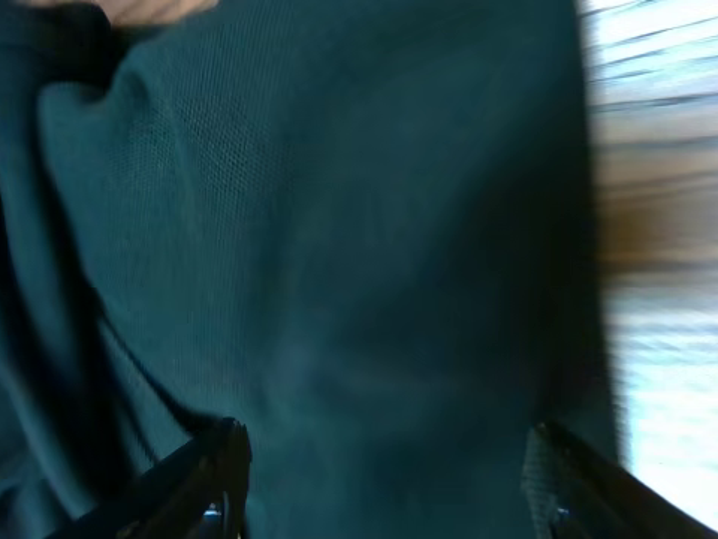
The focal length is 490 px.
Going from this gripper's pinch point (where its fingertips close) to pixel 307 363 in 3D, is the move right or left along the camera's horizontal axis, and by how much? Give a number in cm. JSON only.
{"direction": "left", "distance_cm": 2.1}

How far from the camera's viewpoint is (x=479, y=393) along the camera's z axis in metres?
0.130

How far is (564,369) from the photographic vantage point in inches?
4.92

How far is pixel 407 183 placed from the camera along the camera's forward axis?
126 mm

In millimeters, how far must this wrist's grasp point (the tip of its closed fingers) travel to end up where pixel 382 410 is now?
48

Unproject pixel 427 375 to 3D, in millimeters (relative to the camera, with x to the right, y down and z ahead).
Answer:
(19, 29, 134)

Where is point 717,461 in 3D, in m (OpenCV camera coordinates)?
(0.090, 0.048, 0.116)

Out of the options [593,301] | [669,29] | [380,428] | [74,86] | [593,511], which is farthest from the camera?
[74,86]

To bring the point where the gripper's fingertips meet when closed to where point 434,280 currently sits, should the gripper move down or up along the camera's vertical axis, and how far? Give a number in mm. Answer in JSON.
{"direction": "up", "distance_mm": 32}

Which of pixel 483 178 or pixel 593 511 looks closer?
pixel 593 511

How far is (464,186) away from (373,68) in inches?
1.49

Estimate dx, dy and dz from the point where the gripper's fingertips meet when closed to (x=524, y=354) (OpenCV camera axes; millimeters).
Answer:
(38, -12, 31)

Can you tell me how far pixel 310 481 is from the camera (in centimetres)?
15.8

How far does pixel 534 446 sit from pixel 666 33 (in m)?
0.092

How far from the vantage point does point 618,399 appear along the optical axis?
4.89 inches

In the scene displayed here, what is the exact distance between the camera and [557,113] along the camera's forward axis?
11.2 cm

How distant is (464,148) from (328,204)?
4.2 cm

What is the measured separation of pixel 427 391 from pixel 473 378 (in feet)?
0.045

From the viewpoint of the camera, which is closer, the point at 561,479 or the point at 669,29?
the point at 561,479

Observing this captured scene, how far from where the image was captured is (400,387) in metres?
0.138

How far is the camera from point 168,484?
68 mm

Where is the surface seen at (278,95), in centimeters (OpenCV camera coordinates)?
(-2.2, -4.8, 13.4)

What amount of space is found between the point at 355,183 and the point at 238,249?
45mm

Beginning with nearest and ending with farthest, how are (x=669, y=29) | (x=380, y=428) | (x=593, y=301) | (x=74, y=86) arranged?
(x=669, y=29) → (x=593, y=301) → (x=380, y=428) → (x=74, y=86)

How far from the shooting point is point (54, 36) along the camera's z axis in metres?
0.174

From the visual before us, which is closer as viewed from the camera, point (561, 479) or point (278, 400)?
point (561, 479)
